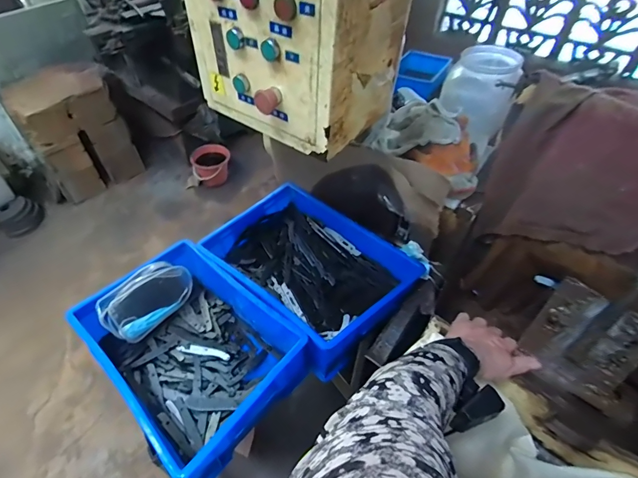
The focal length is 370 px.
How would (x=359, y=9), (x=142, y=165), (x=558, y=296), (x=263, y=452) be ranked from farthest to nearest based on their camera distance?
(x=142, y=165) > (x=263, y=452) > (x=558, y=296) > (x=359, y=9)

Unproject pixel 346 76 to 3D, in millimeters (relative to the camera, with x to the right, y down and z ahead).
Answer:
(36, -228, 523)

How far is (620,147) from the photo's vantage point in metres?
0.683

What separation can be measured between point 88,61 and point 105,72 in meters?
0.096

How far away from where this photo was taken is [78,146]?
5.907ft

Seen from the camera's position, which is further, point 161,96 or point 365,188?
point 161,96

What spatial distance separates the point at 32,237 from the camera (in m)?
1.787

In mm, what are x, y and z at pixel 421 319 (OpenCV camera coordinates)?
(218, 175, 824)

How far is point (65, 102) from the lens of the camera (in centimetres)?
169.0

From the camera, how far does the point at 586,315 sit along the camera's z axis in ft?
2.225

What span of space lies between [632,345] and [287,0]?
0.748 m

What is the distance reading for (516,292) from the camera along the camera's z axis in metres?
0.809

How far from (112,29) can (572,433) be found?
2046 mm

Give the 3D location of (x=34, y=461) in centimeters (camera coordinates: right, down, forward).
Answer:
(-97.1, 76.1, 115.9)

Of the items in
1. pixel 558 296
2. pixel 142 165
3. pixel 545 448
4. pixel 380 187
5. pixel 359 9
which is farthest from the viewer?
pixel 142 165

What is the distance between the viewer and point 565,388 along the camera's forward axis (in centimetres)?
72.5

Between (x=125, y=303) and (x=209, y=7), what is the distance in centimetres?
57.1

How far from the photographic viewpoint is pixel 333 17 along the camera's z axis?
0.440 metres

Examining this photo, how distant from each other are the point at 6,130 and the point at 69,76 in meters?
0.454

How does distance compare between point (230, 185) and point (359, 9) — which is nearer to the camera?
point (359, 9)

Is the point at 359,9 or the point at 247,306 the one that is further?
the point at 247,306

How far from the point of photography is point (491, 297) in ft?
2.756

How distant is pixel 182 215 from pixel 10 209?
0.864 m
